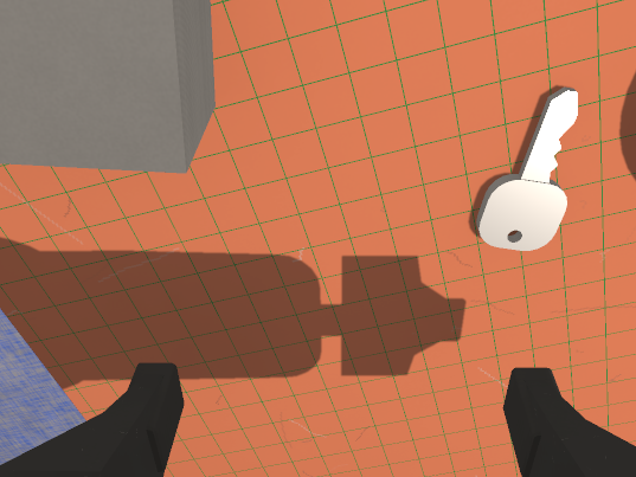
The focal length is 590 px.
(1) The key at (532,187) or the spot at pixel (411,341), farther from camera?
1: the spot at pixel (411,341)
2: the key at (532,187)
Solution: 1: the spot at pixel (411,341)
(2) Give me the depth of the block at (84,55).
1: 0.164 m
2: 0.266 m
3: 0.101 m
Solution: 3: 0.101 m
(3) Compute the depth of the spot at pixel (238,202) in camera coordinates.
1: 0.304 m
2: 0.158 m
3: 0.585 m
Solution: 2: 0.158 m
